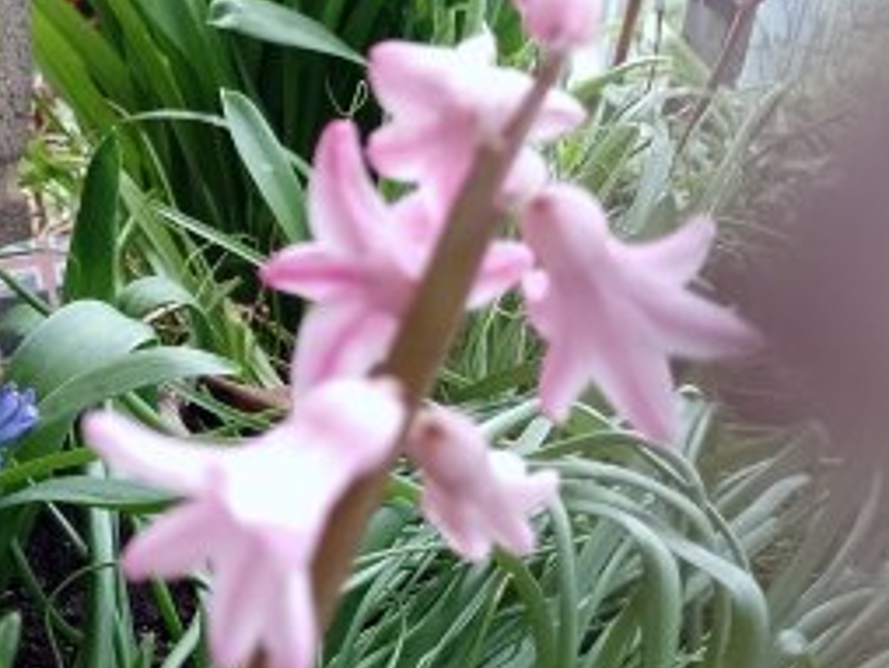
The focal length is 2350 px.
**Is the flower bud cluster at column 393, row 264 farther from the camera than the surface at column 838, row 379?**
yep

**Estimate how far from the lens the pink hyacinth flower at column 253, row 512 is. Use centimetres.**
~25.2 cm

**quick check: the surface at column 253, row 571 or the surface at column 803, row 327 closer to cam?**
the surface at column 803, row 327

